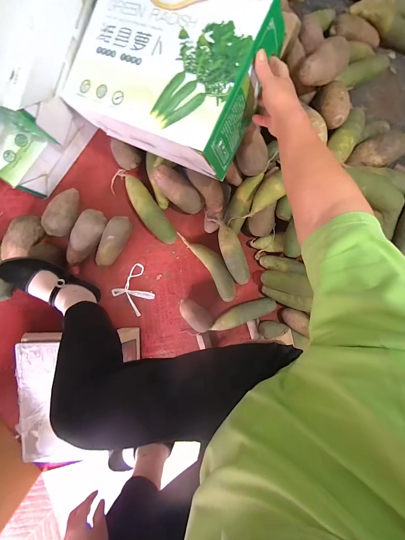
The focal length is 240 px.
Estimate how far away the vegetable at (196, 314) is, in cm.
71.9
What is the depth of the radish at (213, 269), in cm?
71.4
